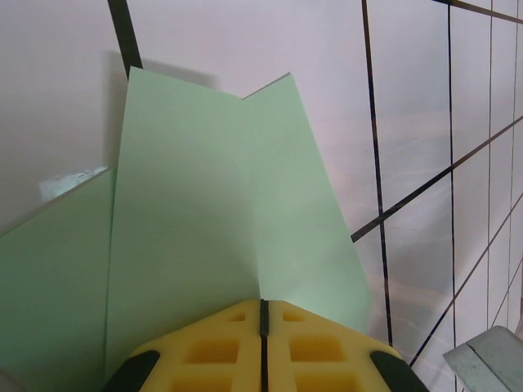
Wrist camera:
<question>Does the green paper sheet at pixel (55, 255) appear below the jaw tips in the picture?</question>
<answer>no</answer>
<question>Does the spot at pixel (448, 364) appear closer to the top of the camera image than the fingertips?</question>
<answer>no</answer>
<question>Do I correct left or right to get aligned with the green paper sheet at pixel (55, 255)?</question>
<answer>left</answer>
